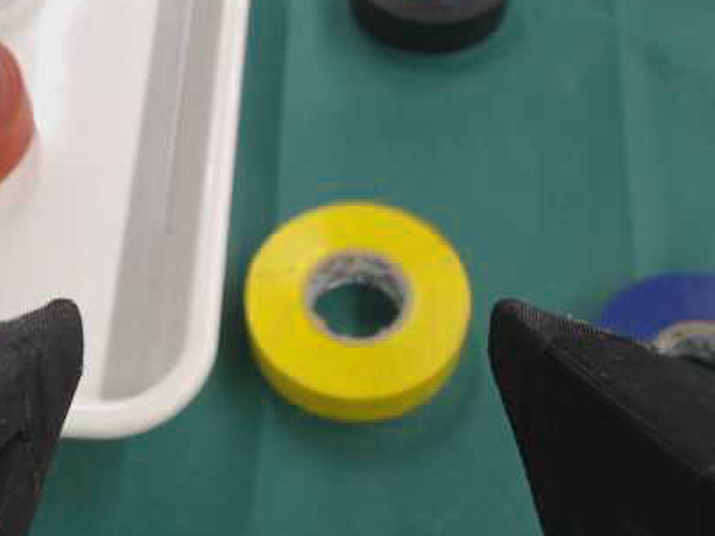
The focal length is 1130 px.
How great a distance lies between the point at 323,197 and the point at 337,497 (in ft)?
0.379

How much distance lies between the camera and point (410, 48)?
45.5 cm

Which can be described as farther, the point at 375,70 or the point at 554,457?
the point at 375,70

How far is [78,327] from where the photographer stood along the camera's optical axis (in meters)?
0.163

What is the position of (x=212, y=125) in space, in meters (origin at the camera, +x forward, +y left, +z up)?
(0.379, 0.049, 0.048)

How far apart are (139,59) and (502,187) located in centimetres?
15.2

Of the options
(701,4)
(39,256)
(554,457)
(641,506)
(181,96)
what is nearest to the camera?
(641,506)

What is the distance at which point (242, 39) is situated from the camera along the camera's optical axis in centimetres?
40.3

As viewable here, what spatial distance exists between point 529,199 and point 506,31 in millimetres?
83

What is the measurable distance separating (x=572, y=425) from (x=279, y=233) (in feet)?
0.860

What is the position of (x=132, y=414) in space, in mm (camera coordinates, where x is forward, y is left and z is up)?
(324, 65, -43)

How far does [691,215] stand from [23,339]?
329 mm

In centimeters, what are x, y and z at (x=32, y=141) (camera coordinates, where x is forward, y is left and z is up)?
(42.3, 12.4, 4.8)

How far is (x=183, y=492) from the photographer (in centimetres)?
35.7

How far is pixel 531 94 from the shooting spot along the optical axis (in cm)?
44.8

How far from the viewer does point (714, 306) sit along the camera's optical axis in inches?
15.08

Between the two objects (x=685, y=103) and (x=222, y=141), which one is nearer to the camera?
(x=222, y=141)

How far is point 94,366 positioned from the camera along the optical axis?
376 mm

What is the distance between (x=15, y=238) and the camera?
40.1 centimetres

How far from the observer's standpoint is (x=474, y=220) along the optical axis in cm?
41.6

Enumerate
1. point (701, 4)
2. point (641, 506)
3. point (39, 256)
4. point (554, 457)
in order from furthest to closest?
point (701, 4)
point (39, 256)
point (554, 457)
point (641, 506)

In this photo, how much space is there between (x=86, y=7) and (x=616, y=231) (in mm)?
230

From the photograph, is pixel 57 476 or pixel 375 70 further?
pixel 375 70
